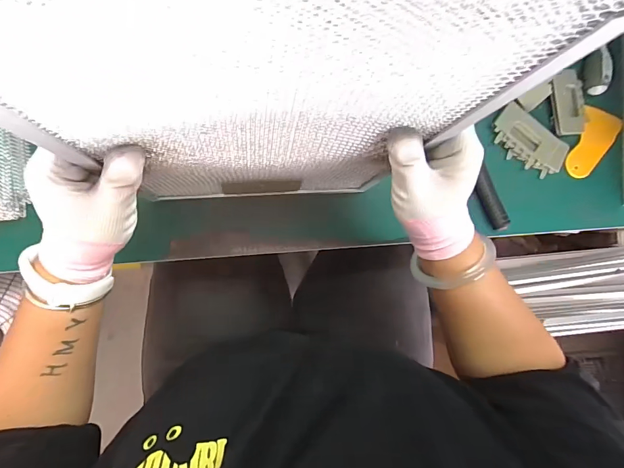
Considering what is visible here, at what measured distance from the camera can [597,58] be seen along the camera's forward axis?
50.0cm

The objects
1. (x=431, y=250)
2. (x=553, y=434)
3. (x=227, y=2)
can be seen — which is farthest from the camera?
(x=431, y=250)

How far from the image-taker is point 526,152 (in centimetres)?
49.6

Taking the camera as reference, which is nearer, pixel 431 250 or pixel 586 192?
pixel 431 250

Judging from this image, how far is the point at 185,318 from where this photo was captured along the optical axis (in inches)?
21.08

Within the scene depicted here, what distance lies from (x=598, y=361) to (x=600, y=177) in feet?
2.27

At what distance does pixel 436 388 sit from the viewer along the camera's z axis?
1.066 ft

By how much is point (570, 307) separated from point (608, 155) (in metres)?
0.48

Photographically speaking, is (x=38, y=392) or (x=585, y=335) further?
(x=585, y=335)

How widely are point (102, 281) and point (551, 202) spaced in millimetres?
577

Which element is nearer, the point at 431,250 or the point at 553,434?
the point at 553,434

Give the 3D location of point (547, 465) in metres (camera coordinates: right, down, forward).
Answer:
(0.147, 0.146, 0.244)

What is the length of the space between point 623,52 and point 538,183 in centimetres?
20.2

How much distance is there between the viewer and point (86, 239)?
0.829ft

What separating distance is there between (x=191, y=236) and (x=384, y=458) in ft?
1.04

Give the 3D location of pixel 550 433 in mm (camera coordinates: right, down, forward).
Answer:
(164, 139, 270)

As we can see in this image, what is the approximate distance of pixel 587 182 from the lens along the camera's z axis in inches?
20.74

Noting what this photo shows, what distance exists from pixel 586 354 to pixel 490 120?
834 millimetres

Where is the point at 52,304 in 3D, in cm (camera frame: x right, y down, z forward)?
(-19.9, 5.4, 26.9)

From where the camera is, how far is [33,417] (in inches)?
11.43

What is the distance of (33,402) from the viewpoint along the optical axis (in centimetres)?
28.9

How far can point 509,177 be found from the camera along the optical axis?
1.686 feet

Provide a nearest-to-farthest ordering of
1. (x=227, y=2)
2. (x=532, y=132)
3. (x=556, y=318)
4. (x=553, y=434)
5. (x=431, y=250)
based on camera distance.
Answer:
(x=227, y=2)
(x=553, y=434)
(x=431, y=250)
(x=532, y=132)
(x=556, y=318)
